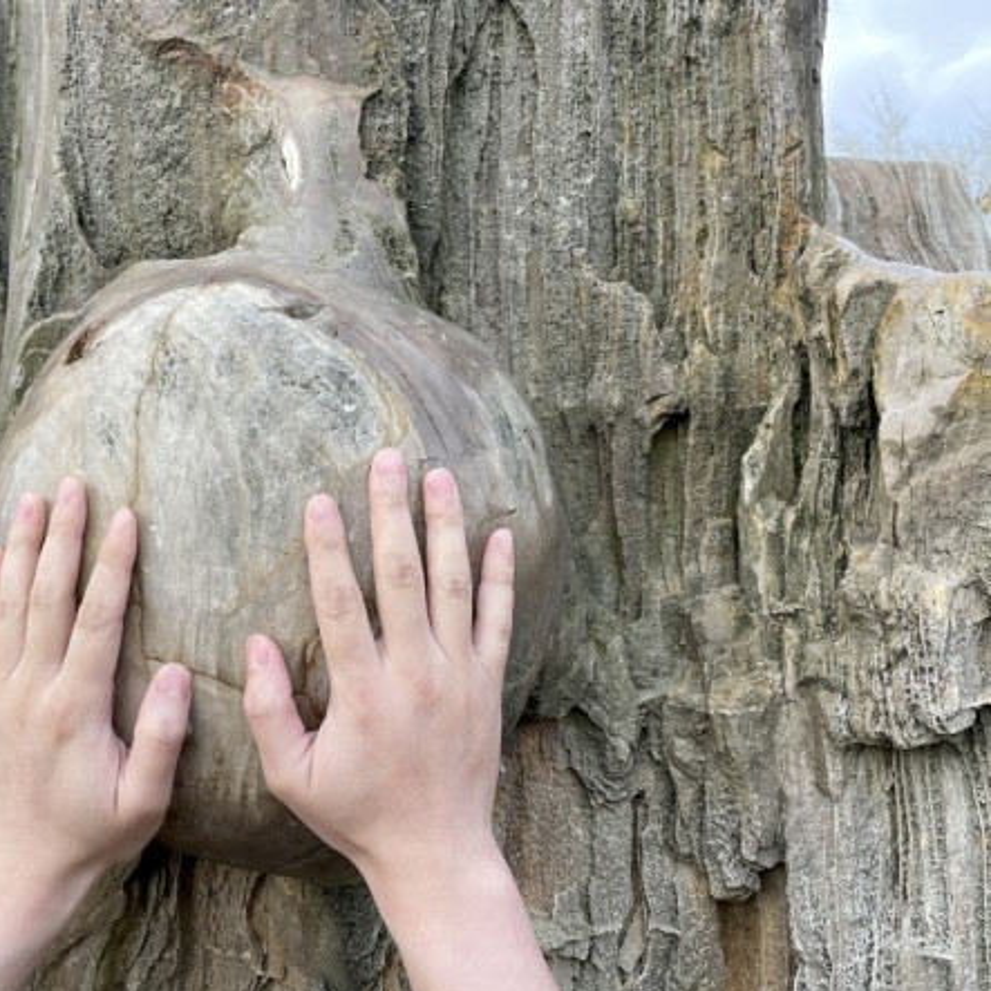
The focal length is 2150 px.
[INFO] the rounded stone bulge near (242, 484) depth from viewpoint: 93 cm.
